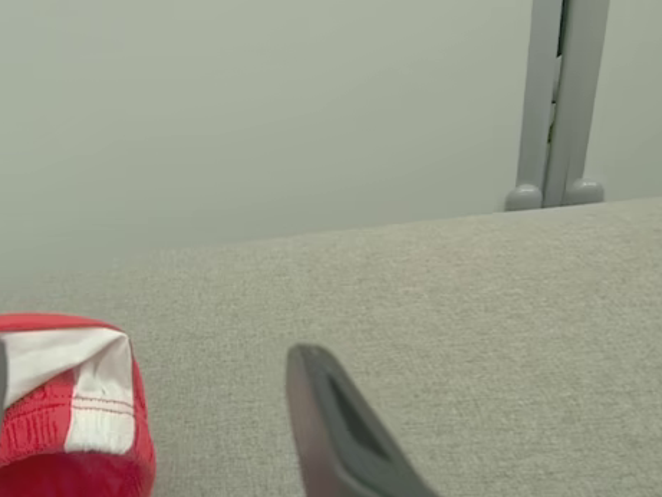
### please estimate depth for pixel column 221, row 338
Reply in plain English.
Along the camera's viewing axis, pixel column 221, row 338 is 388 millimeters out.

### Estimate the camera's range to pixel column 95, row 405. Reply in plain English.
Pixel column 95, row 405 is at a depth of 227 millimeters.

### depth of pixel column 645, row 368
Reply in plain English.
From the lens, pixel column 645, row 368 is about 358 millimeters away.

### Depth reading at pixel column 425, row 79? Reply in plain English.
Pixel column 425, row 79 has a depth from the camera of 858 millimeters.

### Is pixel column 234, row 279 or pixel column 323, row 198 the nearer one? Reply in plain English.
Of pixel column 234, row 279 and pixel column 323, row 198, nearest the camera position is pixel column 234, row 279.

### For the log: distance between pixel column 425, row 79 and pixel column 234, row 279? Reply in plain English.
From pixel column 425, row 79 to pixel column 234, row 279 it is 476 millimeters.

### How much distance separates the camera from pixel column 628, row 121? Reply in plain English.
From the lens, pixel column 628, row 121 is about 913 millimeters away.

